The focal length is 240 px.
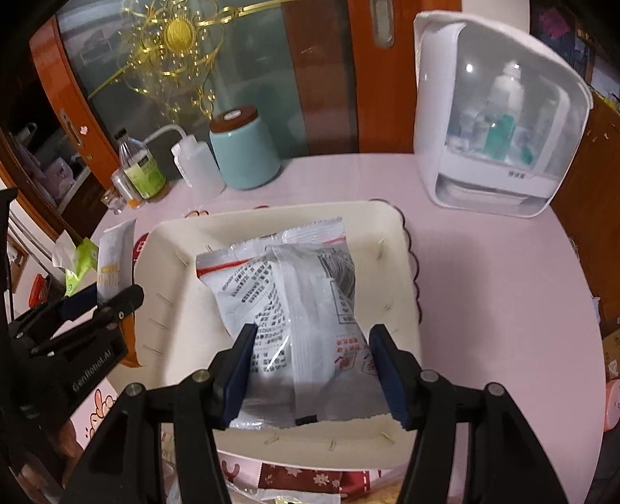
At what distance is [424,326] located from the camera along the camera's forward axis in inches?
9.71

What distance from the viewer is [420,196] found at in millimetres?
363

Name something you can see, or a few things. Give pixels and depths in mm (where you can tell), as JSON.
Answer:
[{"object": "clear door", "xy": [498, 112]}, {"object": "pink round table", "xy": [509, 293], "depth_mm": 243}]

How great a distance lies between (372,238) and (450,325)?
5.64 inches

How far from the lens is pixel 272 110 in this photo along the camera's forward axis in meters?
0.43

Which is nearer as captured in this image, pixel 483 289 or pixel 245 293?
pixel 245 293

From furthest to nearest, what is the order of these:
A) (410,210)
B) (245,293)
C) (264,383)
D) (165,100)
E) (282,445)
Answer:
(165,100)
(410,210)
(282,445)
(245,293)
(264,383)

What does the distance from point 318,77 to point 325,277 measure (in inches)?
16.80

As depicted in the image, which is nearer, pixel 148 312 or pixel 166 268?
pixel 148 312

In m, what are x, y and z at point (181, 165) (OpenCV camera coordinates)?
(-0.236, -0.164, 0.382)

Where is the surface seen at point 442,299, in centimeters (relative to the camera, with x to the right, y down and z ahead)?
(16.3, 5.7, 26.0)

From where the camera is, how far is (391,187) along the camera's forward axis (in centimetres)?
38.2

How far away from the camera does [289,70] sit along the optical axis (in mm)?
359

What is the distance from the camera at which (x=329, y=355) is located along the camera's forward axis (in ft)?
0.30

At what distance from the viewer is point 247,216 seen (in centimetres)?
27.1

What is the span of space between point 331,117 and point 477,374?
49.7 cm

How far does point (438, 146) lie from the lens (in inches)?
10.08

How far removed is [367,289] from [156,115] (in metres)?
0.57
